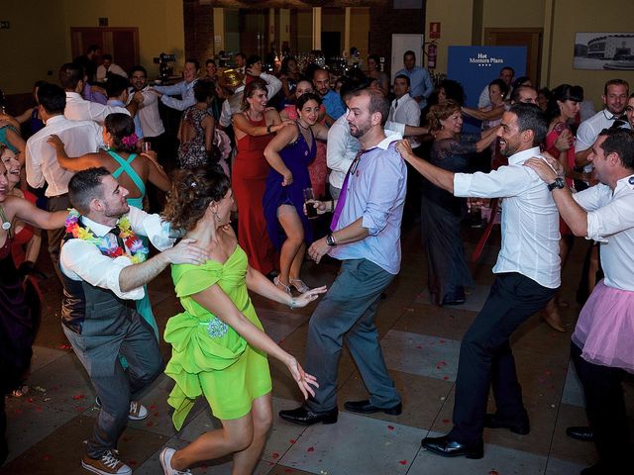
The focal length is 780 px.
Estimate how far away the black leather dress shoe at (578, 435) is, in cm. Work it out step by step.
Edges: (565, 431), (593, 434)
True span across the view ≈ 14.8 cm
Span in pixels = √((593 - 565)² + (434 - 431)²) = 28 px
Distance from the camera = focal length × true span / span in pixels = 780 × 14.8 / 28 = 412.3 cm
